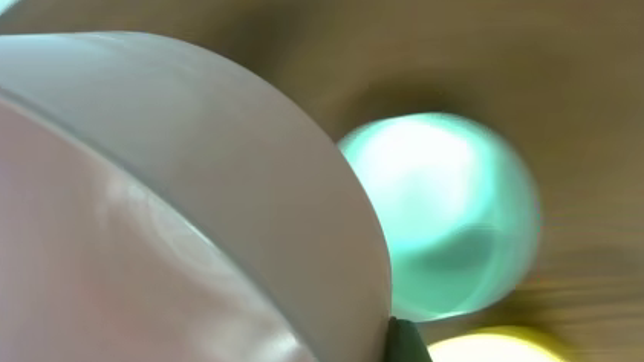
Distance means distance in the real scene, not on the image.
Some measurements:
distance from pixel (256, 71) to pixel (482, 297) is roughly 24.1 cm
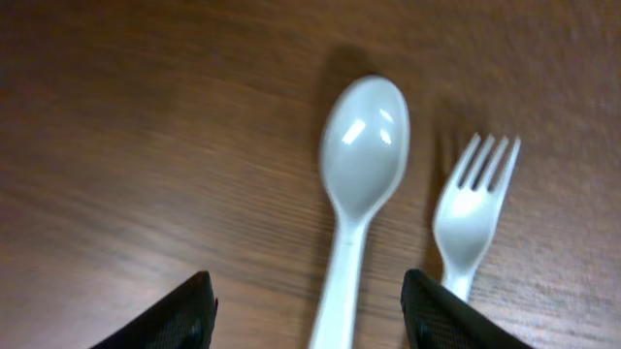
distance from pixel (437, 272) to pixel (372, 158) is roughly 6.4 cm
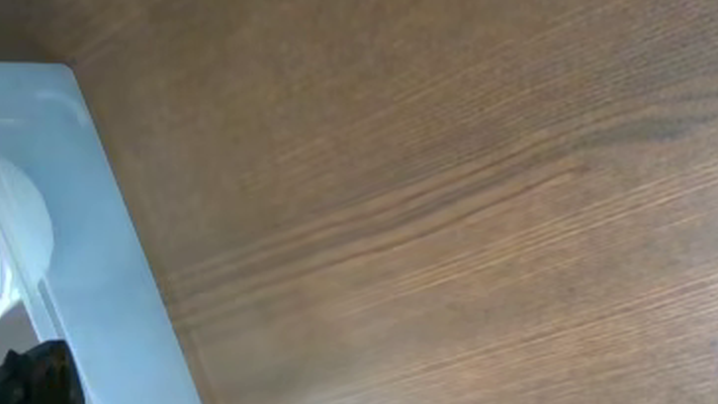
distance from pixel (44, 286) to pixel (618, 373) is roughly 28.7 cm
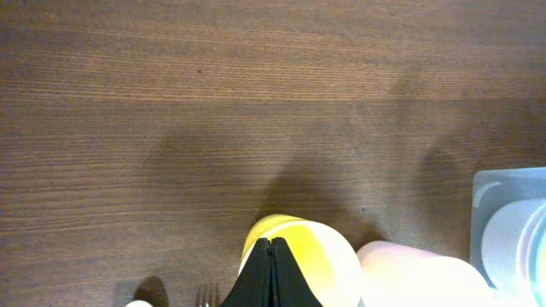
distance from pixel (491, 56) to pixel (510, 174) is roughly 12.7 cm
